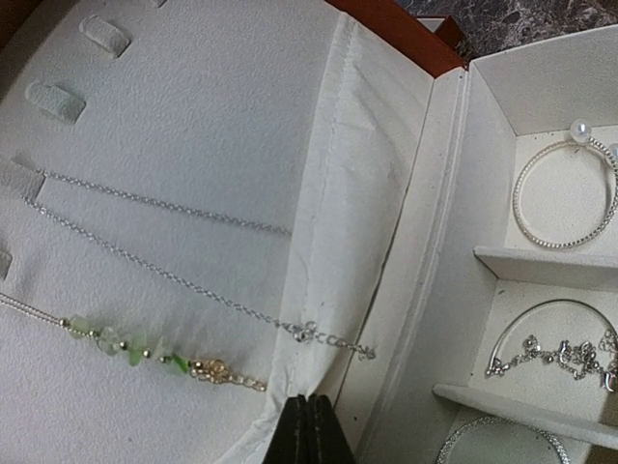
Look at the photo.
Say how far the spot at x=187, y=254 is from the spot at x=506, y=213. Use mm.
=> 144 mm.
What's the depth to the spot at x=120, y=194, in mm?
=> 92 mm.
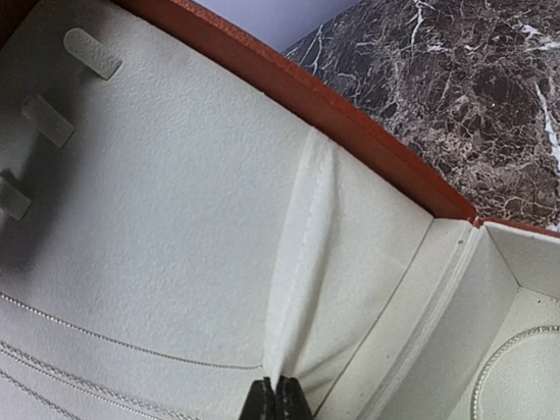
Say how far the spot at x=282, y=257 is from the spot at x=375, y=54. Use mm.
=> 310 mm.
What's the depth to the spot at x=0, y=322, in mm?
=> 89 mm.
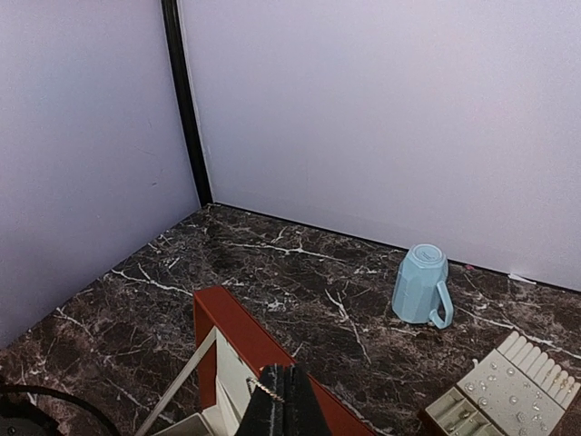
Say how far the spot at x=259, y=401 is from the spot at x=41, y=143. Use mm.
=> 686 mm.
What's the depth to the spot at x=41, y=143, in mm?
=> 500 mm.
